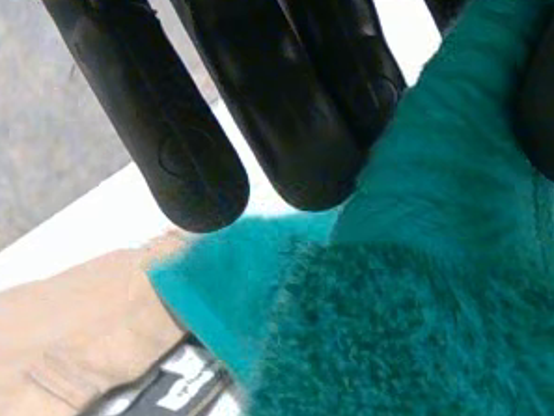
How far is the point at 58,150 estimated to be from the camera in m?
0.743

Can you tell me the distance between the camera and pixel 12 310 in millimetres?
459

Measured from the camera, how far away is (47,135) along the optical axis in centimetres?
73.6

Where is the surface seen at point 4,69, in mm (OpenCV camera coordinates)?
(-240, -124, 705)

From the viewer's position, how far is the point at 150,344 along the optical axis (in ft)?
1.370

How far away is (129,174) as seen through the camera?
73.9 cm

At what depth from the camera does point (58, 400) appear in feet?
1.288

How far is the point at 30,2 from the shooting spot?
2.272 feet

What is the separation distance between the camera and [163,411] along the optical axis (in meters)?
0.376

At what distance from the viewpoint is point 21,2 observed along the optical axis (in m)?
0.691
